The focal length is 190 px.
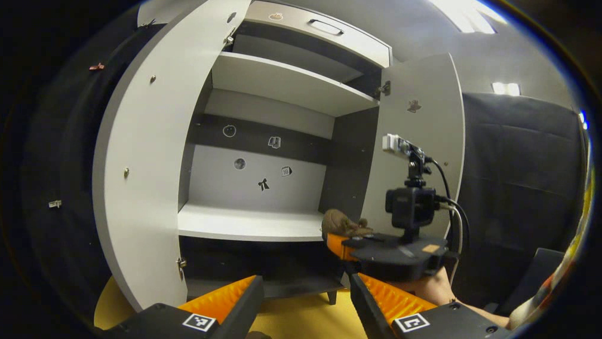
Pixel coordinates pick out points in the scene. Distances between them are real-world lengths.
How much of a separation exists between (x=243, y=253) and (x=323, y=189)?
412 mm

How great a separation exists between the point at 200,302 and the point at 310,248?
0.676 meters

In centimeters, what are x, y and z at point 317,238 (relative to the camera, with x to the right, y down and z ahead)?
(4.1, 19.9, 45.5)

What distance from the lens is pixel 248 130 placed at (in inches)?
25.04

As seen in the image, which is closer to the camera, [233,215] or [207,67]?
[207,67]

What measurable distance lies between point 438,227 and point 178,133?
519mm

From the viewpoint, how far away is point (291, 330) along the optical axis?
1.134 feet

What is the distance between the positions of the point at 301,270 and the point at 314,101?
65.4 centimetres

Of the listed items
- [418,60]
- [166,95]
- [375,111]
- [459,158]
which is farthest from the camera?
[375,111]

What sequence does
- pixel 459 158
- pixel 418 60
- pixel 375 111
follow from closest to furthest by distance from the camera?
pixel 459 158 → pixel 418 60 → pixel 375 111

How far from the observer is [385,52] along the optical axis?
530 mm

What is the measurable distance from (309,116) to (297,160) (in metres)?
0.201

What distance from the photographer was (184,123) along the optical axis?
29.2 centimetres

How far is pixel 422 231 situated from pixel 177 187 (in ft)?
1.659

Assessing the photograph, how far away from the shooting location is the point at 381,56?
521mm

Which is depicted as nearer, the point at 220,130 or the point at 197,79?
the point at 197,79

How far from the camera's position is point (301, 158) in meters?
0.715

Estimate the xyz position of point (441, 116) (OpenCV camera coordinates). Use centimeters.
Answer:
(30.8, -14.4, 32.7)

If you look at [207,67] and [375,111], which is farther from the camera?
[375,111]

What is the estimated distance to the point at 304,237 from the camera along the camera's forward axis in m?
0.443

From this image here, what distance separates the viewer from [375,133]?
535mm

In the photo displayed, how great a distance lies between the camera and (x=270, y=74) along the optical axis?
0.470m

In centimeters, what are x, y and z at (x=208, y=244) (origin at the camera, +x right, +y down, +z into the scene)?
(-32.8, 28.7, 56.1)
